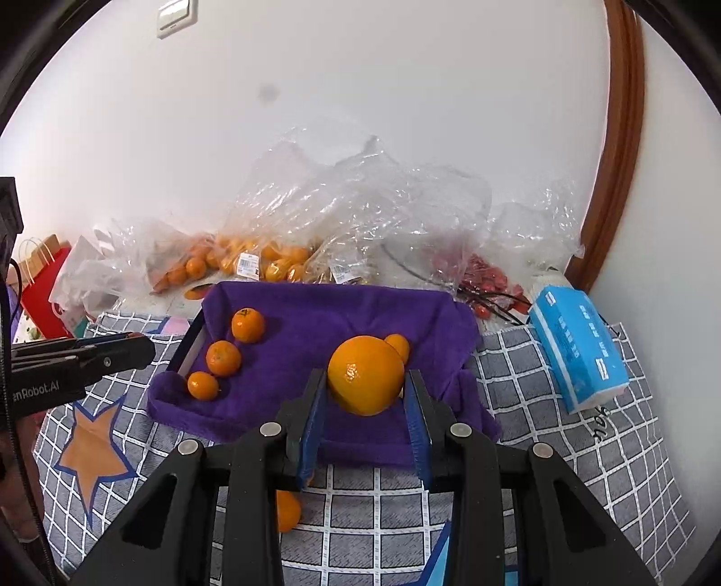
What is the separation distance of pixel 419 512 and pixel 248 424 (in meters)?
0.18

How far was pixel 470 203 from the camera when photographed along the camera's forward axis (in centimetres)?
26.3

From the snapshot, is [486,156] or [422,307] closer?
[422,307]

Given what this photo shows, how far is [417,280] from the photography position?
1.222 feet

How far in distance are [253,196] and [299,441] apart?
1.268ft

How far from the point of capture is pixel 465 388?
0.802 ft

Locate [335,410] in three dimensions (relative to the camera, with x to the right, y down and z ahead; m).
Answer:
(-0.030, 0.103, 0.261)

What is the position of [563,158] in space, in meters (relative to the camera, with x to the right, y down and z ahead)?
(0.353, -0.266, 0.352)

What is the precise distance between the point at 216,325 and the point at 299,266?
15.4 cm

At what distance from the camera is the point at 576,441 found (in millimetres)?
208

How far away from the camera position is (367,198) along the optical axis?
336 millimetres

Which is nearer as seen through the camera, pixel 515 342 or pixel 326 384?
pixel 326 384

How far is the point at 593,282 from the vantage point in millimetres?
451

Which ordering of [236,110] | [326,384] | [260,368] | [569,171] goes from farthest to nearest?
[569,171] > [236,110] > [260,368] > [326,384]

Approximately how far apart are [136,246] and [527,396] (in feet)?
1.81

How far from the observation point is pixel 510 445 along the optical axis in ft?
0.75

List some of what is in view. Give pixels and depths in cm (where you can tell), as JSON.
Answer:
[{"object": "red paper bag", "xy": [41, 289]}, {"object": "loose tangerine", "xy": [287, 512], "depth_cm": 17.0}, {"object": "blue tissue pack", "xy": [577, 343], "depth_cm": 24.0}, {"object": "large orange", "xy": [365, 374], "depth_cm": 10.5}]

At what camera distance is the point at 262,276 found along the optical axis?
393 millimetres
